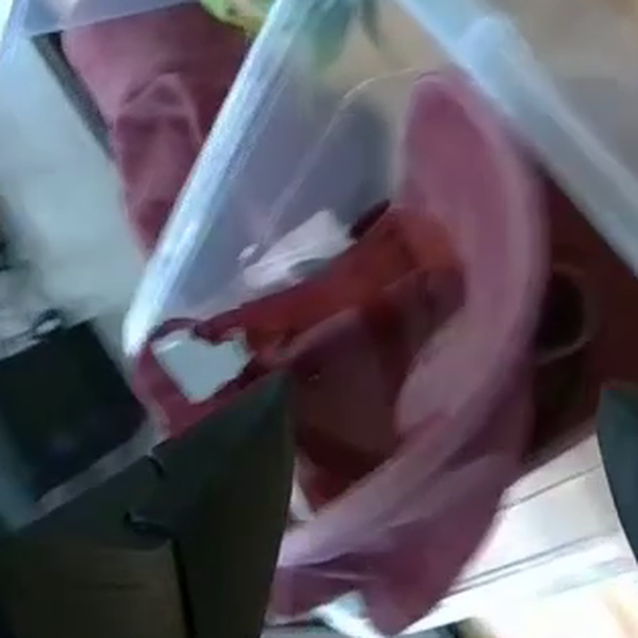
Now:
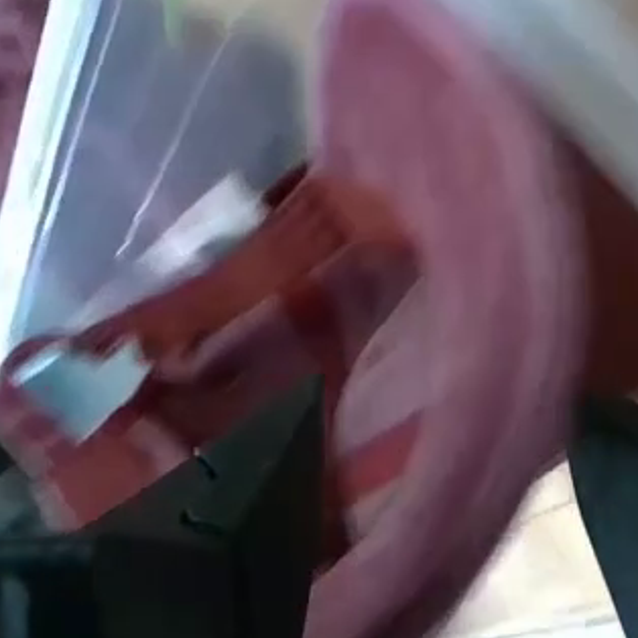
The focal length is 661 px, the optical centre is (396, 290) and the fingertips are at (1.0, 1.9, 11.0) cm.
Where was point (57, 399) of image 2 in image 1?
[182, 369]
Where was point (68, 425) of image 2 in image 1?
[187, 390]
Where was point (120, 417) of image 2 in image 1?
[227, 390]
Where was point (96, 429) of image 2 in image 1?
[208, 396]
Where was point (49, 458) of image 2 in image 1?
[168, 415]
